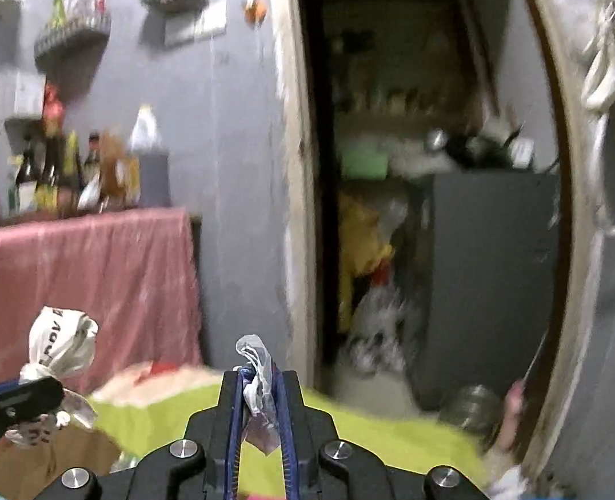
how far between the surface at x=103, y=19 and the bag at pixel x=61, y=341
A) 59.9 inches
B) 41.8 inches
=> B
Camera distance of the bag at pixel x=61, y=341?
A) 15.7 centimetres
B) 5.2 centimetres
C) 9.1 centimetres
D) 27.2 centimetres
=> A
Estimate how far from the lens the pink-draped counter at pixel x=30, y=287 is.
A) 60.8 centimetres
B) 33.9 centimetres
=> B
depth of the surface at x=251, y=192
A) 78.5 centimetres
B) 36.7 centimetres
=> A
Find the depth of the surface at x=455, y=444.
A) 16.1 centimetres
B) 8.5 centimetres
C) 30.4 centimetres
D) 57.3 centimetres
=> C
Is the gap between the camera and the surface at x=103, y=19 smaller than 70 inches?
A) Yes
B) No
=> A
